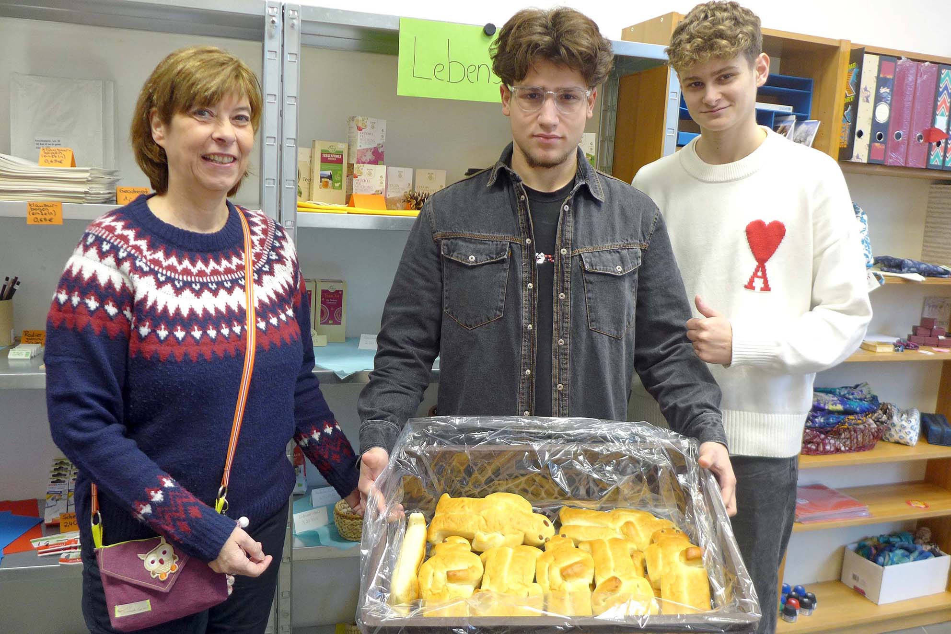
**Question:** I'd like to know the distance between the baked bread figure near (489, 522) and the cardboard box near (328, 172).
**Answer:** 3.5 feet

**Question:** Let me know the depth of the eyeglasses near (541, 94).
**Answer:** 5.1 feet

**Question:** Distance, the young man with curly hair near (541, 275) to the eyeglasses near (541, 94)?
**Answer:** 1.0 feet

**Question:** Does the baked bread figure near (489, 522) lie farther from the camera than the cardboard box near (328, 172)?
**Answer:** no

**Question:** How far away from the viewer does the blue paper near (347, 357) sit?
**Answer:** 7.0 feet

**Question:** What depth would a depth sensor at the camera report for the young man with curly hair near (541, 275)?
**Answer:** 5.3 feet

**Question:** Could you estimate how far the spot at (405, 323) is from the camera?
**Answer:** 5.3 feet

